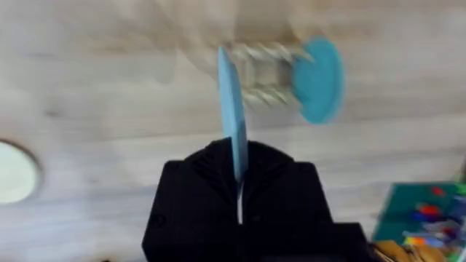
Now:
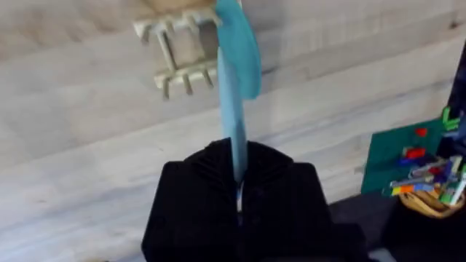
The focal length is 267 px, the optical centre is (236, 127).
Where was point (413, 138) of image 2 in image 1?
[428, 195]
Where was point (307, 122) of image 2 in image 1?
[341, 159]
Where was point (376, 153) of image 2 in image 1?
[393, 202]
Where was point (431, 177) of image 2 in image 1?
[441, 233]
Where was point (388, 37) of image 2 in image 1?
[422, 100]
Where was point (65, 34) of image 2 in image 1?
[176, 40]
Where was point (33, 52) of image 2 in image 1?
[145, 48]
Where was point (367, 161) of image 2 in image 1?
[383, 209]
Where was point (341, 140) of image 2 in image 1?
[366, 183]
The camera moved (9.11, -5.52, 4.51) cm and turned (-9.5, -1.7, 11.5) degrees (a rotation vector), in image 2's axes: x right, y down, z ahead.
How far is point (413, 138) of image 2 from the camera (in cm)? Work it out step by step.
Match in image 1: (428, 195)
Lens distortion: small
Corrected for the turn = (428, 195) rotated by (9.5, 1.7, -11.5) degrees = (442, 110)
Disparity in x = 442 - 413 = 29 px
Pixels from centre = 442 - 236 = 206 px
Depth = (focal length * move right - pixels from centre * move ahead) / disparity = (267 * 9.11 - 206 * 4.51) / 29 = (2432.37 - 929.06) / 29 = 1503.31 / 29 = 51.8 cm
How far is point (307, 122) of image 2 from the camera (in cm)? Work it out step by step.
Match in image 1: (341, 159)
Lens distortion: small
Corrected for the turn = (341, 159) rotated by (9.5, 1.7, -11.5) degrees = (350, 92)
Disparity in x = 350 - 307 = 43 px
Pixels from centre = 350 - 236 = 114 px
Depth = (focal length * move right - pixels from centre * move ahead) / disparity = (267 * 9.11 - 114 * 4.51) / 43 = (2432.37 - 514.14) / 43 = 1918.23 / 43 = 44.6 cm
